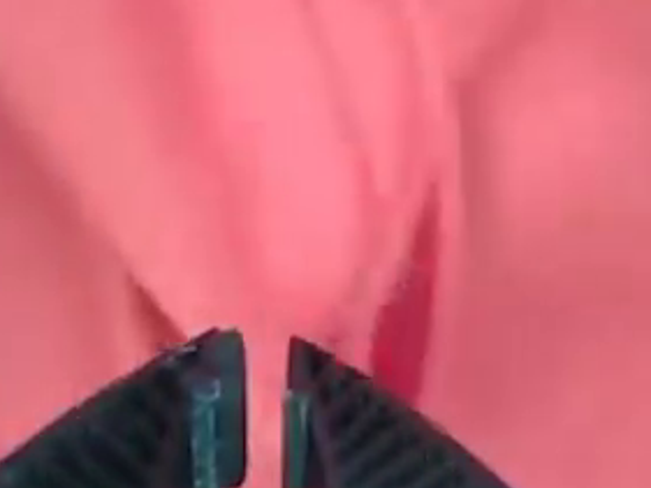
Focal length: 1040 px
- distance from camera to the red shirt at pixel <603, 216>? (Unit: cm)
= 17.8
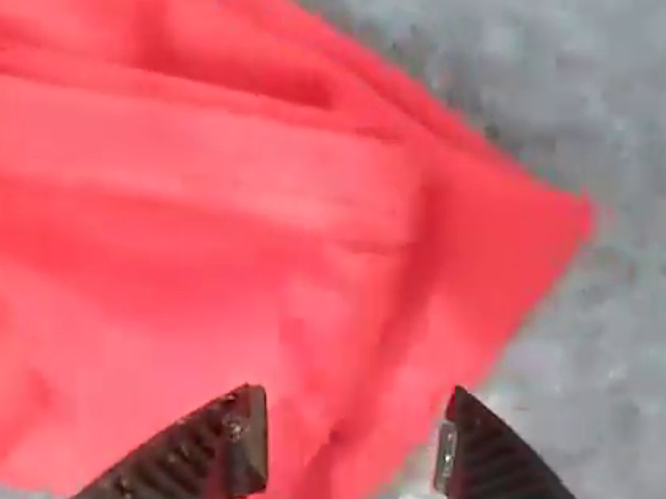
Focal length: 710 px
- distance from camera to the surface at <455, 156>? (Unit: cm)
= 14.8
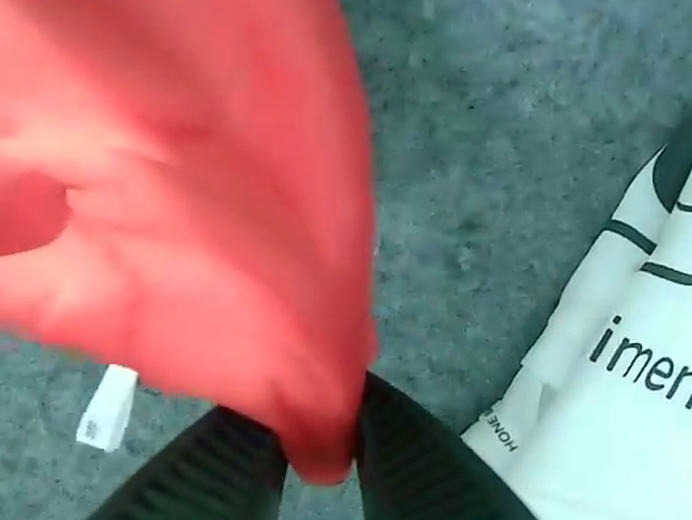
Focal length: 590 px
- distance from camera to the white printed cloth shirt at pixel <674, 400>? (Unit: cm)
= 20.3
